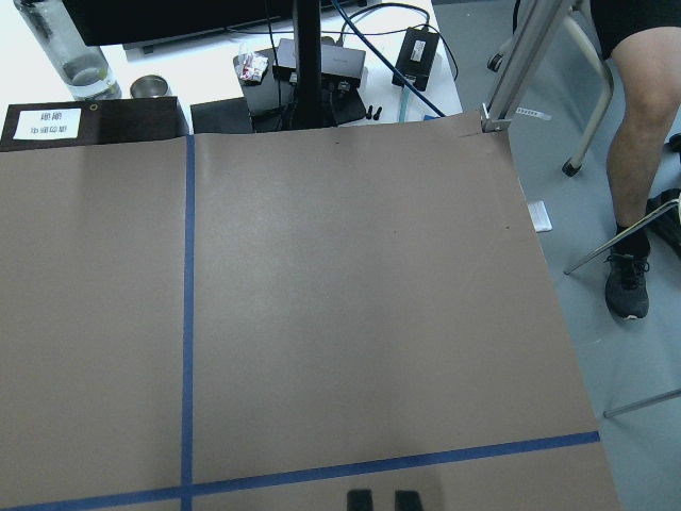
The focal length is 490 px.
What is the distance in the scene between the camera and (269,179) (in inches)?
23.33

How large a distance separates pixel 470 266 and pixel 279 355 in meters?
0.234

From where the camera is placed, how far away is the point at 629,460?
4.159ft

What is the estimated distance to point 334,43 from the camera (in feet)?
2.650

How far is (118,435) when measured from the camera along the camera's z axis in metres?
0.466

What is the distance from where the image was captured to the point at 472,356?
1.687ft

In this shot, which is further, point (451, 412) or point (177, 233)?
point (177, 233)

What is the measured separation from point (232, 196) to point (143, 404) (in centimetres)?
24.6

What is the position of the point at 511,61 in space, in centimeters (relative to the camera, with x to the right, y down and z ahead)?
(18.7, -21.3, 54.4)

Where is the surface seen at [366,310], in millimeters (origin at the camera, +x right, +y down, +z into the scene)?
(27, 61, 530)

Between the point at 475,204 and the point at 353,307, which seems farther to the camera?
the point at 475,204

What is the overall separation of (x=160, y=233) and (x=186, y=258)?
0.045 m

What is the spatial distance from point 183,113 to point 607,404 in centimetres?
128.1

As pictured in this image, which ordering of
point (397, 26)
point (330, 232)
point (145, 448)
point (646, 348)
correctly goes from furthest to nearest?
1. point (646, 348)
2. point (397, 26)
3. point (330, 232)
4. point (145, 448)

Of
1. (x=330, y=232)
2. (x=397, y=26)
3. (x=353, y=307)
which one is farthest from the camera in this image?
(x=397, y=26)

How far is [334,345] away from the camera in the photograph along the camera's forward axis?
0.512m

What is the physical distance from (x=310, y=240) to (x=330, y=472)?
24.4 centimetres

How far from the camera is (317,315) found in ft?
1.722

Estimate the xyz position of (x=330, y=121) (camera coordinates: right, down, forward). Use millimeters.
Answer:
(-17, -201, 748)

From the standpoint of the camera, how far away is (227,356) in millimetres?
503

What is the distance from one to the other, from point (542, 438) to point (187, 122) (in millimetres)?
634

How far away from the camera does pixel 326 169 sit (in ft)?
1.975

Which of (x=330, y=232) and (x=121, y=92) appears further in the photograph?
(x=121, y=92)
